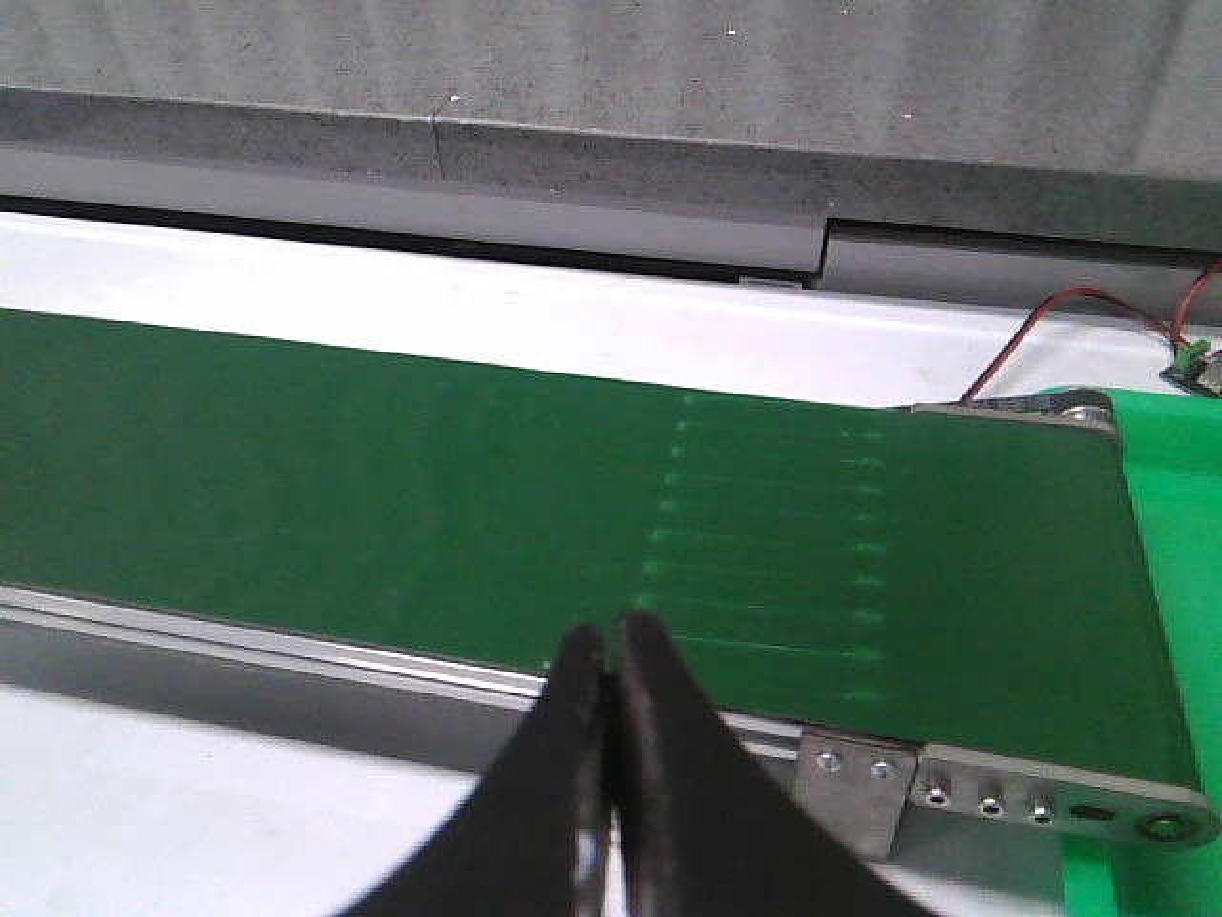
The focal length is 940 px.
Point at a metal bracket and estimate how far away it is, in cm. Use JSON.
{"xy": [854, 778], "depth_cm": 28.8}
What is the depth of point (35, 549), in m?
0.345
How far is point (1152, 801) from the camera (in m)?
0.262
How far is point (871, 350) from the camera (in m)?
0.527
